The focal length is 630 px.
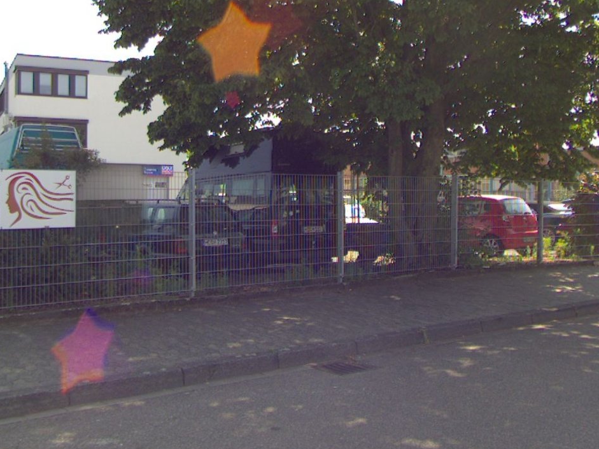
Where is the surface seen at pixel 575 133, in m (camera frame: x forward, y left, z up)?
(15.08, -5.96, 1.98)

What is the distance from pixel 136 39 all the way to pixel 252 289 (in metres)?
4.64

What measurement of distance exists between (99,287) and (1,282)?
119cm

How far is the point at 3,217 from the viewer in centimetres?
611

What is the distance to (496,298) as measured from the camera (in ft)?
29.2

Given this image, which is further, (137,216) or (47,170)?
(137,216)

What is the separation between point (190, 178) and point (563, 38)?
857cm

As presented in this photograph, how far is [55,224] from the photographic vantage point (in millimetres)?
6754

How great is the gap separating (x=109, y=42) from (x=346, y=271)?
248 inches

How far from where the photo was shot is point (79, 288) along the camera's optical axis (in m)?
7.65

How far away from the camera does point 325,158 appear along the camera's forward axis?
11.3 metres

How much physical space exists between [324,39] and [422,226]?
3.52 m

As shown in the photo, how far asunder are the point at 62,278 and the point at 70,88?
39529 mm

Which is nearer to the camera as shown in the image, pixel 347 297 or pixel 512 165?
pixel 347 297

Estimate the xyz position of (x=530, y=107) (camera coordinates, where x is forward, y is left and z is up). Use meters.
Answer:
(10.93, -3.67, 1.84)

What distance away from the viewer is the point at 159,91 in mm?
13389

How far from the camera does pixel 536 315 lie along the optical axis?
8596 mm

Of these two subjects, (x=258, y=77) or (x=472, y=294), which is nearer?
(x=258, y=77)

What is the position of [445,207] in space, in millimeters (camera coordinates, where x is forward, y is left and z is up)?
(11409, -2440, 298)

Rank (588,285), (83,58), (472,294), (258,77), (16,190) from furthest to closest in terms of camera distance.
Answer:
1. (83,58)
2. (588,285)
3. (472,294)
4. (258,77)
5. (16,190)

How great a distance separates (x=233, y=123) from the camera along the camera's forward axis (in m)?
9.92

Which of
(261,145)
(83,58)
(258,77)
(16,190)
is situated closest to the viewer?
(16,190)

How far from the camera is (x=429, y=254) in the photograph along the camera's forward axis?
11.3m
